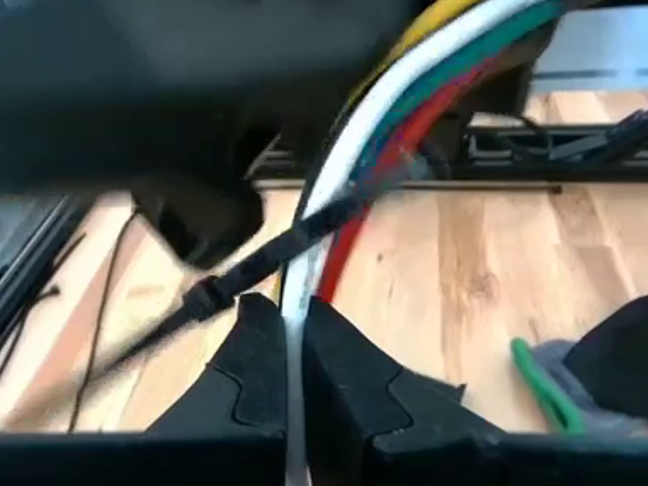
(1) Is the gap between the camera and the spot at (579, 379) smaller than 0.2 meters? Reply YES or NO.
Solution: NO
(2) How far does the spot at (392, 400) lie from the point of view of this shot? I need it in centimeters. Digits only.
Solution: 6.9
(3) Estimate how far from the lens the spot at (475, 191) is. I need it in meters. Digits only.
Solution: 0.549
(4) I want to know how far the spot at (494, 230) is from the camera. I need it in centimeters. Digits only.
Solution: 50.6
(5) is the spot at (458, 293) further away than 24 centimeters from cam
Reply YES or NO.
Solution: YES
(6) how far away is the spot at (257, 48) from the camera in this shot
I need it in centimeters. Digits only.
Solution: 9.6
